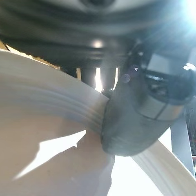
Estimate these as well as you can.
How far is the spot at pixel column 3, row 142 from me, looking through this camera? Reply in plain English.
The camera is 0.081 metres from the spot at pixel column 3, row 142.
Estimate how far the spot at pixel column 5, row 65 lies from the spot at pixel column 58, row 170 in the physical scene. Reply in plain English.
Estimated: 0.074 metres.
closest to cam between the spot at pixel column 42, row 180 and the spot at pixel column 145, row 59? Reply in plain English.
That's the spot at pixel column 145, row 59.
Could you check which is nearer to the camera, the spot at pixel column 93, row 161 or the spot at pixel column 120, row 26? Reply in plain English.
That's the spot at pixel column 120, row 26.
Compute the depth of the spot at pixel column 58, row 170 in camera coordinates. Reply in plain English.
0.080 metres from the camera.
